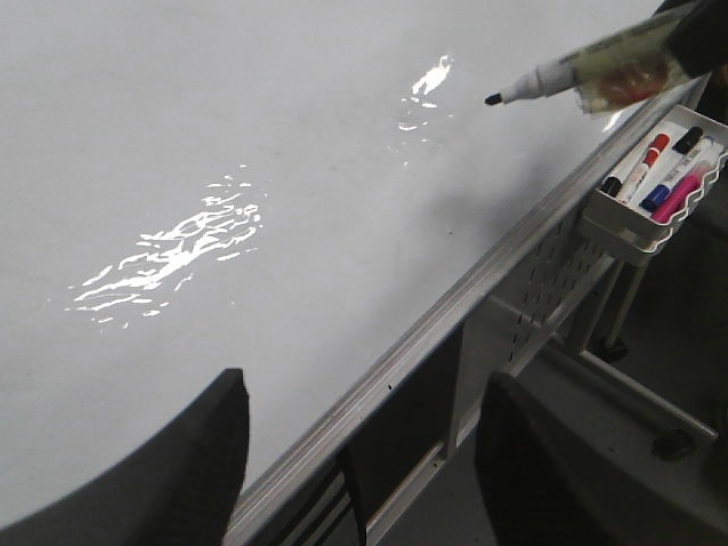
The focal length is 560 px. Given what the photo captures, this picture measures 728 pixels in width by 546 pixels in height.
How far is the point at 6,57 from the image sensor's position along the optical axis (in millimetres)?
218

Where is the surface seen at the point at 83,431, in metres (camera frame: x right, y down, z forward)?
(-0.114, 0.064, 0.234)

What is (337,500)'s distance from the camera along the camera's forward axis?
1.476ft

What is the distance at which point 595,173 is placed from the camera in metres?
0.401

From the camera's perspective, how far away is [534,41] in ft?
1.226

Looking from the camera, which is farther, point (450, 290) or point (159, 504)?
point (450, 290)

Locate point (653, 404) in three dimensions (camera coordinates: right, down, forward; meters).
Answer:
(0.564, 0.256, 1.119)

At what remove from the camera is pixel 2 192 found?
21.9 centimetres

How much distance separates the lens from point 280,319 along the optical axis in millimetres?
279

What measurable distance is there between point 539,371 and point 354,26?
107.3 cm

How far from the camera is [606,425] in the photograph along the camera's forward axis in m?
1.164

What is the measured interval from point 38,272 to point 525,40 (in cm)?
31.6

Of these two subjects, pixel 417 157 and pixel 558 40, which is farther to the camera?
pixel 558 40

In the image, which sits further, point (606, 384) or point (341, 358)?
point (606, 384)

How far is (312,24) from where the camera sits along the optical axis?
0.288 m

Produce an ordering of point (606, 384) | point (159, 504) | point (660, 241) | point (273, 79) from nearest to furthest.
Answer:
point (159, 504) → point (273, 79) → point (660, 241) → point (606, 384)

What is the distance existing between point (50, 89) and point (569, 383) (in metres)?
1.188

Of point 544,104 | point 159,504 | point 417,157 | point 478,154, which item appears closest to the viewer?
point 159,504

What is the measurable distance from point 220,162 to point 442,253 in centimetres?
13.9

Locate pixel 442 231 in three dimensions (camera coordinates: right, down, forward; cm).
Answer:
(4.6, -2.5, 33.3)

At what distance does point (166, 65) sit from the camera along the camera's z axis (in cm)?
25.1

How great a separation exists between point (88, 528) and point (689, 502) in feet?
4.095

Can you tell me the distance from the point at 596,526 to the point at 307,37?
0.894ft
